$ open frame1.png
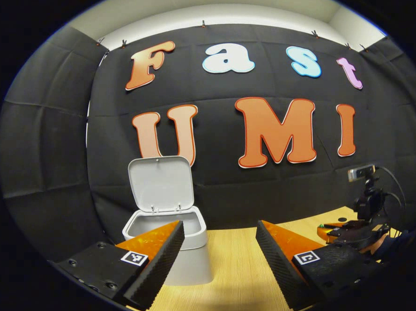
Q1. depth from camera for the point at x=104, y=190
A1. 26.1 inches

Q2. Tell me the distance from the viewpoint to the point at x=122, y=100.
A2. 26.6 inches

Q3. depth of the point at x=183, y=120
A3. 24.3 inches

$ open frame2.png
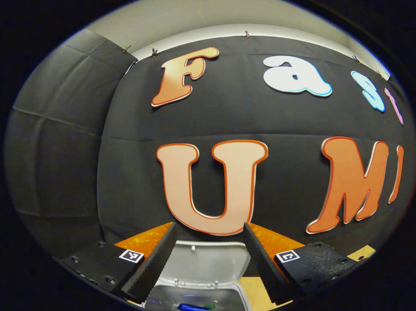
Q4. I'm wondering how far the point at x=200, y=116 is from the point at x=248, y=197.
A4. 11.9 inches

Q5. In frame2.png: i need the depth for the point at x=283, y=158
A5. 12.5 inches

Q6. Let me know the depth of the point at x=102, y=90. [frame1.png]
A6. 25.8 inches

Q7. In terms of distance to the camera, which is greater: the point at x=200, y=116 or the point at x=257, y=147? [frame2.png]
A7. the point at x=200, y=116

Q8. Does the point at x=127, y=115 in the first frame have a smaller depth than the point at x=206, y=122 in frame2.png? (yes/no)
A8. no

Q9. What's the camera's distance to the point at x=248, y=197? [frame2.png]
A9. 13.0 inches

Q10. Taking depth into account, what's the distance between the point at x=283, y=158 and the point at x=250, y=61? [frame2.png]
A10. 16.8 inches

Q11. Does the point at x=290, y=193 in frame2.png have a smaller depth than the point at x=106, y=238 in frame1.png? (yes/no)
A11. yes

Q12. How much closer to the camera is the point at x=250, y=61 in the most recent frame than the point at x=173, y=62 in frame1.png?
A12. 9.1 inches

